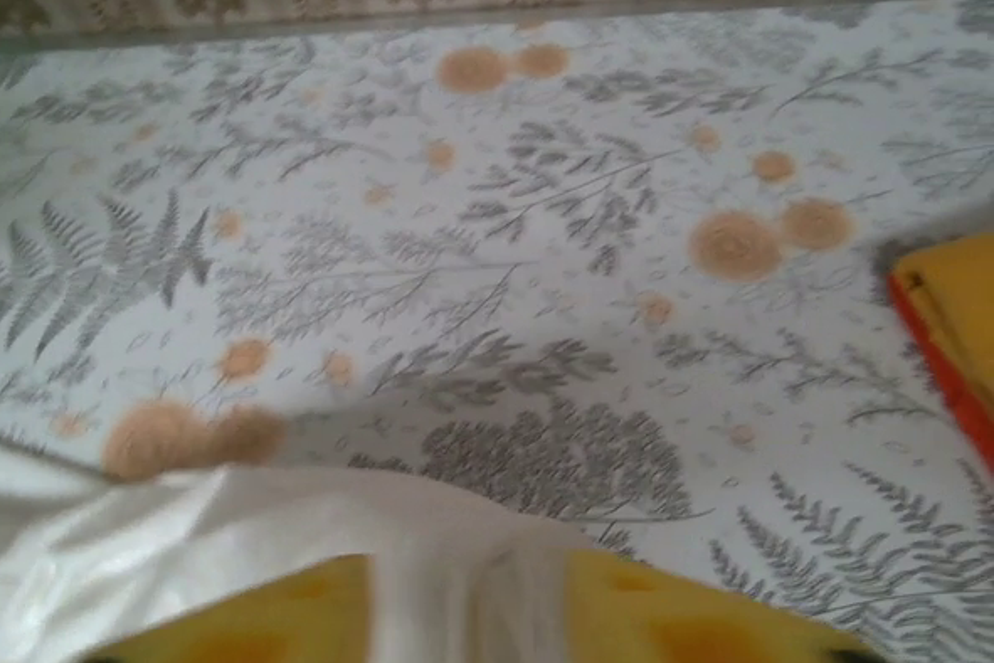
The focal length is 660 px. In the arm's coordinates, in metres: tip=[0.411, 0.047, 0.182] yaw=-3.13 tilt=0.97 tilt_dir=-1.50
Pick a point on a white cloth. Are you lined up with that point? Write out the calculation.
White cloth: at (46, 561)
Where the gripper would land, going straight down: (502, 652)
Gap right in the picture ≈ -0.159 m
Gap up in the picture ≈ 0.033 m
Picture right, in the arm's axes = (cos(yaw), sin(yaw)) = (cos(-3.13), sin(-3.13)) = (-1.000, -0.012)
Picture up, in the arm's axes = (-sin(yaw), cos(yaw)) = (0.012, -1.000)
Move = gap right × picture right + gap up × picture up = -0.159 × (-1.000, -0.012) + 0.033 × (0.012, -1.000) = (0.159, -0.031) m
Goal = tip + move = (0.411, 0.047) + (0.159, -0.031) = (0.570, 0.016) m
Length of the move = √(0.159² + (-0.031)²) = 0.162 m
Lined up (within 0.02 m)? 0.162 ≥ 0.02, so no
